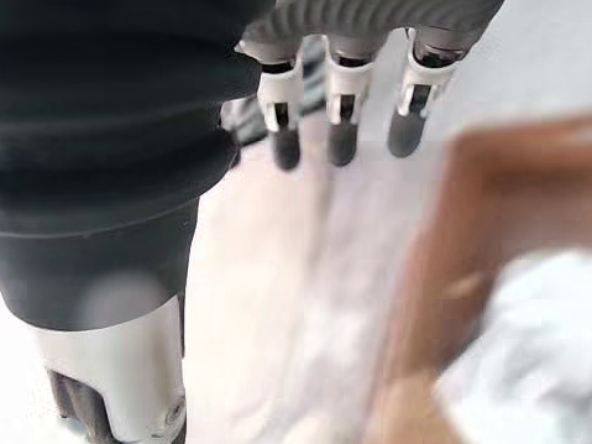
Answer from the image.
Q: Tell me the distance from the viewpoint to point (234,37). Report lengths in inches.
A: Its depth is about 2.5 in.
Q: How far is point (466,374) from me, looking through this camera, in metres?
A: The depth is 0.332 m.
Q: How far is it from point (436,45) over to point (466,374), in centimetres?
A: Roughly 29.6 cm in a straight line.
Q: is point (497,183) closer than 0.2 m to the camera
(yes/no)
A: No.
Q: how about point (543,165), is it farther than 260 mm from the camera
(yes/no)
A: Yes.
